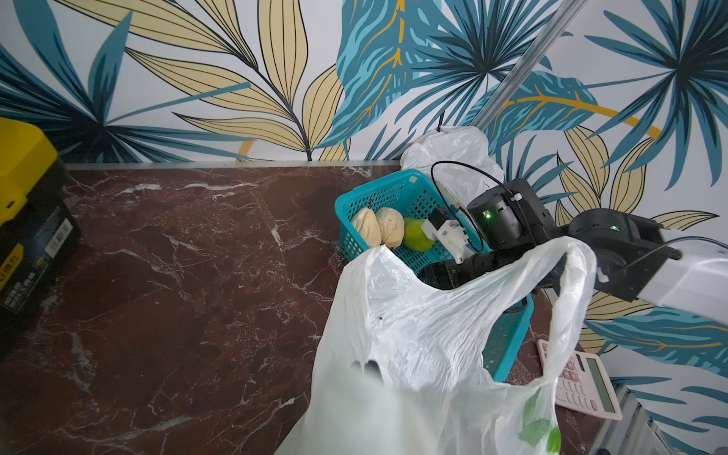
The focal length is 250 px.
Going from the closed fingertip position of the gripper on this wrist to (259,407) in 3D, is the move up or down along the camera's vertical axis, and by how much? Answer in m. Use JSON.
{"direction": "down", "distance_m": 0.164}

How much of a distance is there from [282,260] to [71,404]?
267mm

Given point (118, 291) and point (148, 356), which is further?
point (118, 291)

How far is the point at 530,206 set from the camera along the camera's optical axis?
0.28 meters

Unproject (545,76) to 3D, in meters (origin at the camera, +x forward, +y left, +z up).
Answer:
(0.675, -0.482, 0.373)

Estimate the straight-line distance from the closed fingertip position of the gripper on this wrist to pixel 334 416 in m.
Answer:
0.07

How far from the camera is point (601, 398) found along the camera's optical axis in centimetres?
52.3

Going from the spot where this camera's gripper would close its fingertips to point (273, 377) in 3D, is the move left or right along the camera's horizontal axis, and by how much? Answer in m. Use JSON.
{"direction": "left", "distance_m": 0.122}

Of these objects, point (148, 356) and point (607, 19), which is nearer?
point (148, 356)

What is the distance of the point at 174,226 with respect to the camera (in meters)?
0.40

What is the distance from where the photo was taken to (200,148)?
0.48m

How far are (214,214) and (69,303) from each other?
194mm

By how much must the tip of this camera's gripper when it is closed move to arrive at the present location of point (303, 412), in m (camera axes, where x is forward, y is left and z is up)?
(0.241, 0.080, -0.180)

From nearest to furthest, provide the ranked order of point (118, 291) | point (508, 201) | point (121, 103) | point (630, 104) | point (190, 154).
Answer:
point (508, 201), point (118, 291), point (121, 103), point (190, 154), point (630, 104)

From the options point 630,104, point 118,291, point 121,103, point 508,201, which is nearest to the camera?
point 508,201

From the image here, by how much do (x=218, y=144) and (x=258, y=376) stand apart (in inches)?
15.61

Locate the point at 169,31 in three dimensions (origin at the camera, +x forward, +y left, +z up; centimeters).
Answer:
(34.1, 25.9, 24.5)

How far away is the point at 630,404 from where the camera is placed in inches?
23.32

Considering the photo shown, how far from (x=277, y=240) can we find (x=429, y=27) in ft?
1.62

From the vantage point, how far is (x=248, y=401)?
1.048 ft

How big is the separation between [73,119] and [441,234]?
1.850ft

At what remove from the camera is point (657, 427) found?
58.3cm

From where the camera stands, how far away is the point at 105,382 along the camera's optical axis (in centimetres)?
27.9

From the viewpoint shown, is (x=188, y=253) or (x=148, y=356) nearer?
(x=148, y=356)

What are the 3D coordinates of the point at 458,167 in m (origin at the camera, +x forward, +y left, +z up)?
(0.630, -0.237, 0.137)

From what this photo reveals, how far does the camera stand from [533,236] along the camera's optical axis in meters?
0.29

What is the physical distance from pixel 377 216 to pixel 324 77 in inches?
10.67
